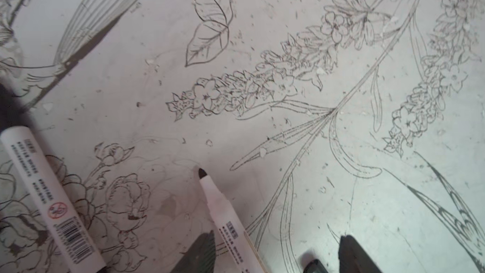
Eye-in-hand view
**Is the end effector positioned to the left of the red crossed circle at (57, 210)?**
No

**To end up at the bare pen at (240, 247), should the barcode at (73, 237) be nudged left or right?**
right

